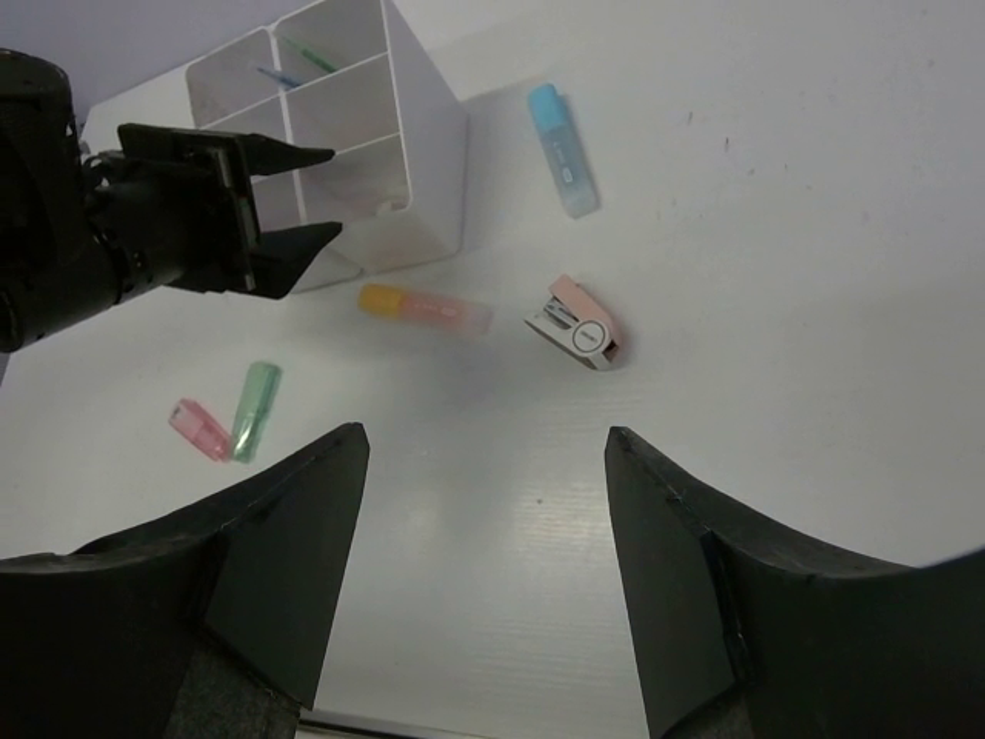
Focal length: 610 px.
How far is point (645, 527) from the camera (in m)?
0.109
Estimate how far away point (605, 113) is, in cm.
45.4
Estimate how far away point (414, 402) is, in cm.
44.5
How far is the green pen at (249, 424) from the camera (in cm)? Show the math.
Actual span ≈ 8.4 cm
Edges: (239, 461), (267, 363)
Span in the image = √((267 − 239)² + (461 − 363)²) = 102 px
Depth = focal length × actual span ÷ span in the image = 610 × 8.4 ÷ 102 = 50.2 cm
